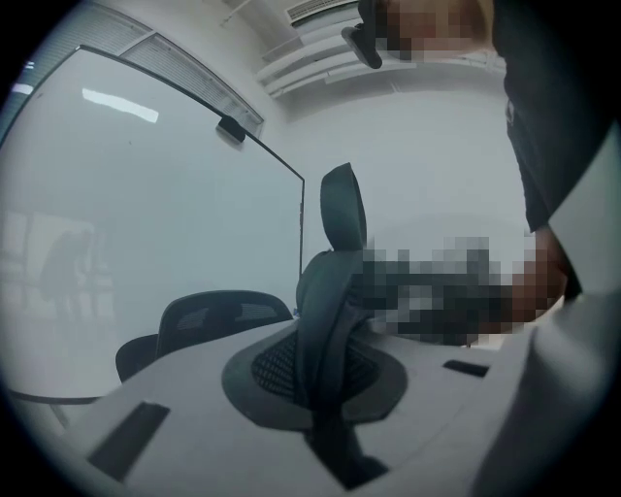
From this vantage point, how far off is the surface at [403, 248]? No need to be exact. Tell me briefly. Around 28 inches.
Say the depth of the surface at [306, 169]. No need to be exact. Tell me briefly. Roughly 42 inches.
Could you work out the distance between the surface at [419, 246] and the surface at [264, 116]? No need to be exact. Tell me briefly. Close to 61 inches.
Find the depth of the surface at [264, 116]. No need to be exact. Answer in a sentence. It's 39 inches away.
